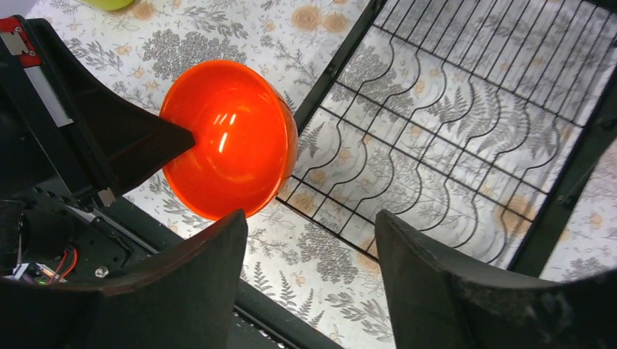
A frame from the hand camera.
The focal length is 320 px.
**In this image, how far are the gripper's fingertips from the orange bowl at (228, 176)? Use m. Format: JSON**
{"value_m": 0.123}

